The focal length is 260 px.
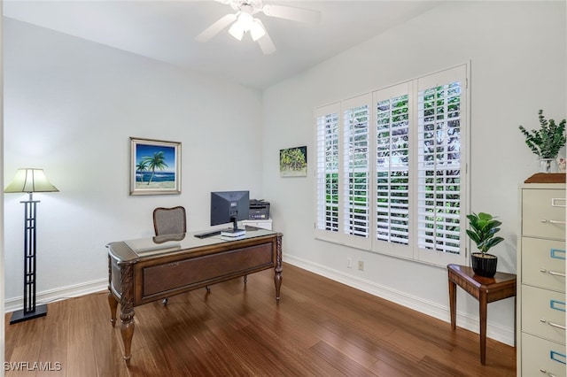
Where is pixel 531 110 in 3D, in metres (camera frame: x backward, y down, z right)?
(-2.01, -0.62, 1.95)

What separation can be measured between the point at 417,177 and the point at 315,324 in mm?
1761

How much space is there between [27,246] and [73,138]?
1.24 metres

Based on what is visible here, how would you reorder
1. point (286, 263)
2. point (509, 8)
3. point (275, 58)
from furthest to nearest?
1. point (286, 263)
2. point (275, 58)
3. point (509, 8)

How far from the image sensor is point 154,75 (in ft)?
11.5

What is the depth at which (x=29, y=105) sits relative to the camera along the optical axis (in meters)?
2.72

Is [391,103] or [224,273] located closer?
[224,273]

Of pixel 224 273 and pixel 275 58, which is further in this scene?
pixel 275 58

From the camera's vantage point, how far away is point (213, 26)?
216 centimetres

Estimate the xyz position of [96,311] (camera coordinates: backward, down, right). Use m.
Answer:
(-2.64, 1.27, -1.94)

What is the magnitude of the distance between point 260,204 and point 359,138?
1.88 m

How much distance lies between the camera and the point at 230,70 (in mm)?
3857

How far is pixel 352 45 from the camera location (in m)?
3.18

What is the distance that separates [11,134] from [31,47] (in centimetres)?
96

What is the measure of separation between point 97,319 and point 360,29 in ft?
13.3

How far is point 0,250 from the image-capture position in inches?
22.5

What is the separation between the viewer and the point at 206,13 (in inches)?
101

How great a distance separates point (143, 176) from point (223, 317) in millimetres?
2122

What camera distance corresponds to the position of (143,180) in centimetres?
342

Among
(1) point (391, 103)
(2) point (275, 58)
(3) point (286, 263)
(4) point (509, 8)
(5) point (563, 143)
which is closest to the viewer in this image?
(5) point (563, 143)

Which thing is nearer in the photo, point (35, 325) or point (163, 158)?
point (35, 325)

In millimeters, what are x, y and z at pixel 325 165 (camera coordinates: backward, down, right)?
(-3562, -315, 586)

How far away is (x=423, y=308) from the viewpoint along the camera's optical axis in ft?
8.53
